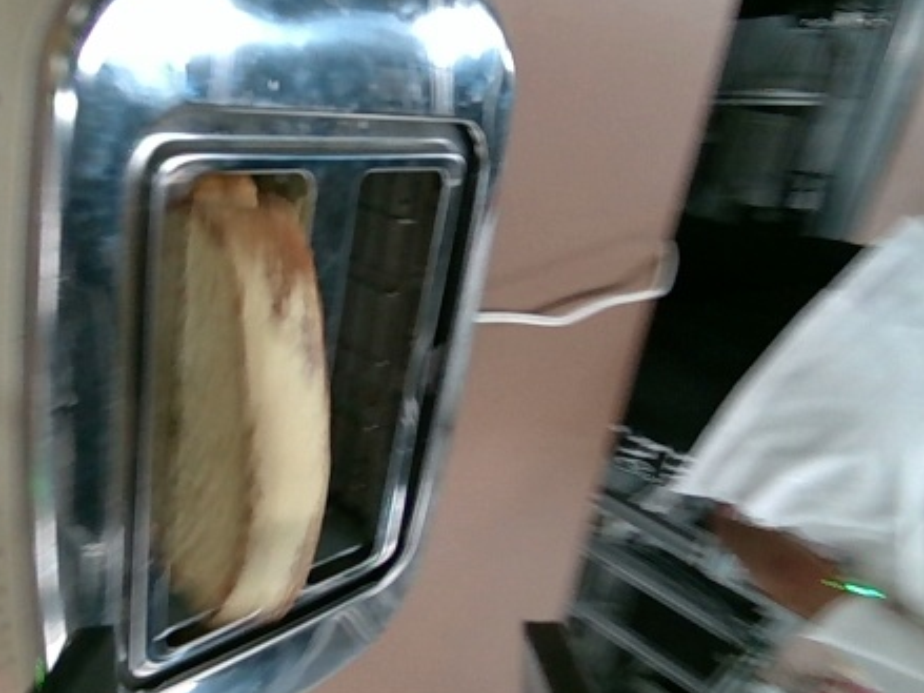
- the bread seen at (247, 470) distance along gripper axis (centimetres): 1.7
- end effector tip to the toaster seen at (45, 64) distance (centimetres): 12.6
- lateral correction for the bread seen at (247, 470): left
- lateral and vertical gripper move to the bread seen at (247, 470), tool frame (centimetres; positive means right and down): [-1.7, -3.3]
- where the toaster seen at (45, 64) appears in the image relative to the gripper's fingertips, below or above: above
